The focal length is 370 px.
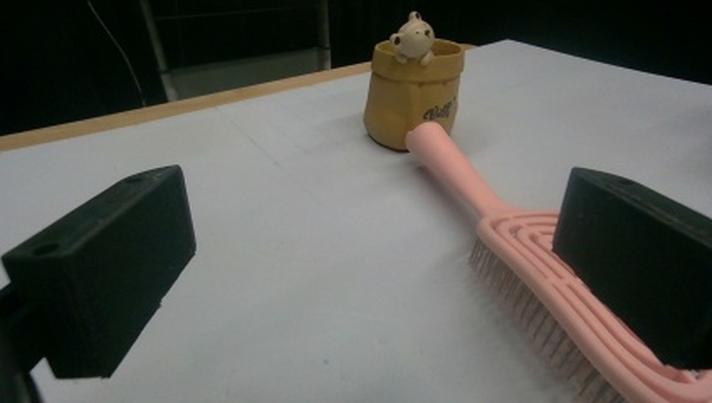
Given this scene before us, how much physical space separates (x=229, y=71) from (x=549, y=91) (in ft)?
5.035

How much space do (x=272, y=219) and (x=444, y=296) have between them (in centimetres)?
11.9

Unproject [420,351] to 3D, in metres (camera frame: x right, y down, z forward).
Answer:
(0.029, 0.068, 0.165)

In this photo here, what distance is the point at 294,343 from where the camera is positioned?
0.168 meters

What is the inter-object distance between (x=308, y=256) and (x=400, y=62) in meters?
0.164

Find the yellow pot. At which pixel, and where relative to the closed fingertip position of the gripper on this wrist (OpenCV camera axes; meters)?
[415, 94], offset (0.042, -0.080, 0.180)

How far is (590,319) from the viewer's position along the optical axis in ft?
0.450

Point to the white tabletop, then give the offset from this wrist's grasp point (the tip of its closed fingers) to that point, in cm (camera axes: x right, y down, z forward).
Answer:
(294, 235), offset (-4.3, 2.6, 12.0)

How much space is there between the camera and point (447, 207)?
9.92 inches

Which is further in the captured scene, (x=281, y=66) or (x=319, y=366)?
(x=281, y=66)

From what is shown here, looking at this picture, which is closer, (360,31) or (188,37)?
(188,37)

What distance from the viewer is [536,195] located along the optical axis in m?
0.264

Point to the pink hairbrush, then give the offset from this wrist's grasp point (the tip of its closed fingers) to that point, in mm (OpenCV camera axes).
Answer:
(523,244), offset (77, 25, 71)

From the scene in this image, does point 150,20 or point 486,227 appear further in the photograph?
point 150,20

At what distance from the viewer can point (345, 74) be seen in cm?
55.2

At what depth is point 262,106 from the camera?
0.398 m

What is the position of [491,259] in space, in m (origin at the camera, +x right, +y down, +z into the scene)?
(0.071, 0.030, 0.193)

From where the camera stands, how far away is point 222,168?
0.294 m

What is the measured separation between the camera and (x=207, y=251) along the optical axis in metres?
0.217

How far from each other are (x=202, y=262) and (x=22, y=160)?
22.2cm
